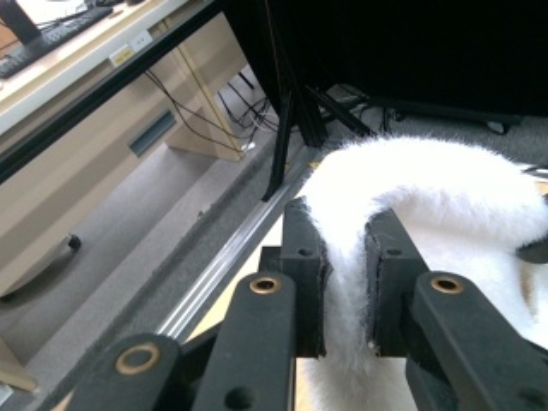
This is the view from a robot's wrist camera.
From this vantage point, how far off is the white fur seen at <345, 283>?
Roughly 8.7 centimetres

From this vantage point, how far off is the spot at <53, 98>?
Roughly 112.3 centimetres

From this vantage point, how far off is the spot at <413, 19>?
Roughly 117.6 centimetres

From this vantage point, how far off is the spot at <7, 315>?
Roughly 158.2 centimetres

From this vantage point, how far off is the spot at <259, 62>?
Roughly 140.2 centimetres

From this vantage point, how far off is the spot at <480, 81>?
Roughly 120.5 centimetres

